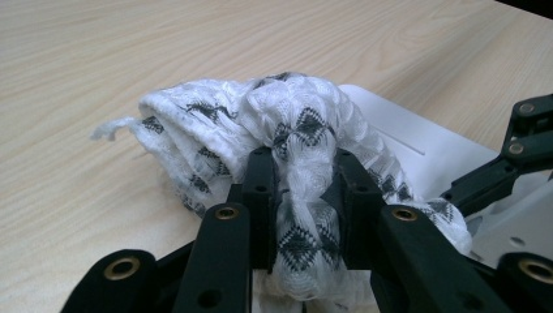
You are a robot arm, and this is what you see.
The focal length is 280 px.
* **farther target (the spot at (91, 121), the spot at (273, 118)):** the spot at (91, 121)
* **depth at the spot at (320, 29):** 31.0 centimeters
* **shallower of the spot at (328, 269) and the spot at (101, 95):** the spot at (328, 269)
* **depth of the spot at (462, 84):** 26.2 centimeters
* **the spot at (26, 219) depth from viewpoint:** 14.8 centimeters
